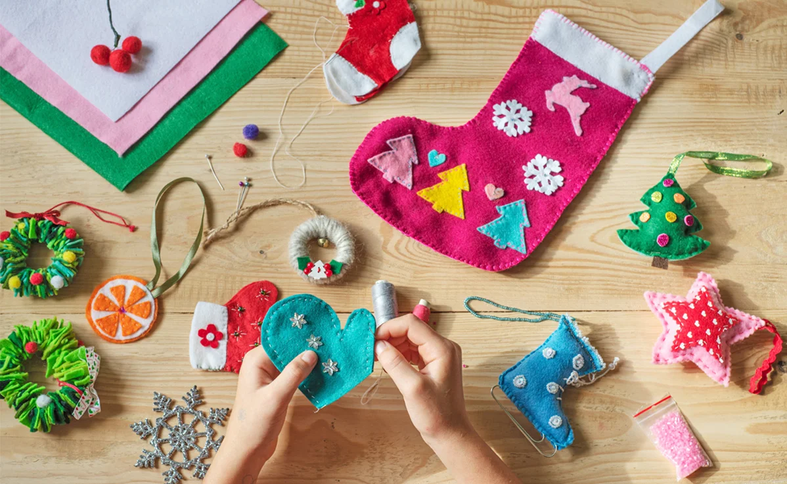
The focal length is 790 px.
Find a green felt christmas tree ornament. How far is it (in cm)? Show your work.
Pixel: (676, 211)
Edges: (638, 252), (734, 154)
Size in pixels = √((734 − 638)² + (252 − 154)²) = 137 px
Physical size ≈ 12.3 cm
Depth = focal length × physical size ÷ size in pixels = 790 × 12.3 ÷ 137 = 70.9 cm
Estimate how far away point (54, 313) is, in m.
0.72
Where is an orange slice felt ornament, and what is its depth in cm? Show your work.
Pixel: (135, 293)
Edges: (104, 337), (202, 188)
Size in pixels = √((202 − 104)² + (337 − 188)²) = 178 px
Physical size ≈ 16.0 cm
Depth = focal length × physical size ÷ size in pixels = 790 × 16.0 ÷ 178 = 71.0 cm
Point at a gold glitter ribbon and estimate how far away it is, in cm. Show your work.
Pixel: (723, 158)
Edges: (672, 159), (772, 167)
Size in pixels = √((772 − 672)² + (167 − 159)²) = 100 px
Physical size ≈ 9.3 cm
Depth = focal length × physical size ÷ size in pixels = 790 × 9.3 ÷ 100 = 73.5 cm
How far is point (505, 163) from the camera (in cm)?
74.6
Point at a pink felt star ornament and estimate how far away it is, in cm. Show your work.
Pixel: (706, 330)
Edges: (644, 297), (770, 364)
Size in pixels = √((770 − 644)² + (364 − 297)²) = 143 px
Physical size ≈ 12.6 cm
Depth = focal length × physical size ÷ size in pixels = 790 × 12.6 ÷ 143 = 69.6 cm
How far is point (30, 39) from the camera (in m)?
0.75
